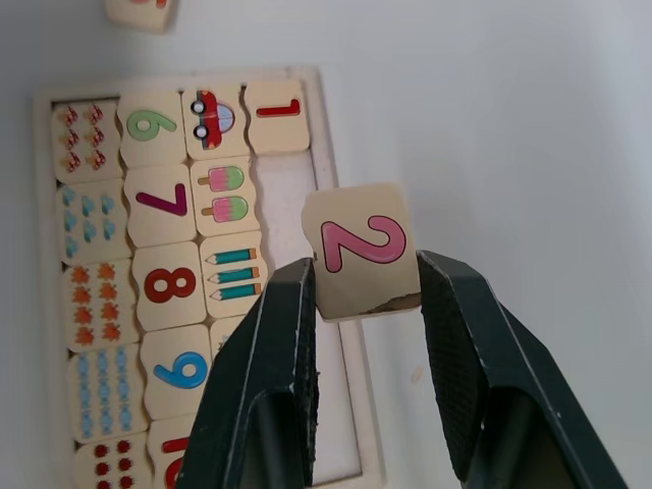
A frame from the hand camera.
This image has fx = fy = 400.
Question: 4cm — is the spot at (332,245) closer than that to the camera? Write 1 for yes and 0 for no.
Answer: 0

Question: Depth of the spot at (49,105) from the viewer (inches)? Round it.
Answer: 7in

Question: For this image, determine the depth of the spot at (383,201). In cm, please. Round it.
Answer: 11cm

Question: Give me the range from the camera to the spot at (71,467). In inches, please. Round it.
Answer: 6in

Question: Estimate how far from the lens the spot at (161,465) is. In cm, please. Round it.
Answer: 16cm

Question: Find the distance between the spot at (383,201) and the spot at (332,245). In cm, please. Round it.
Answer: 2cm

